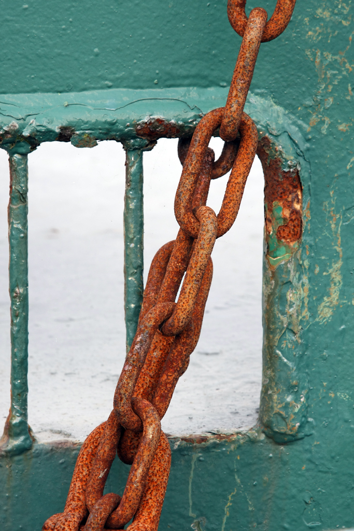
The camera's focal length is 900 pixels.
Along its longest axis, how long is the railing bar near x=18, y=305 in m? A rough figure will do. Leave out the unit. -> 0.24
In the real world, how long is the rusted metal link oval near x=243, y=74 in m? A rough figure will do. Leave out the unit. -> 0.09
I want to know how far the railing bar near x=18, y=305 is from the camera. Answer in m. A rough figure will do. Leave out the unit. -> 0.71
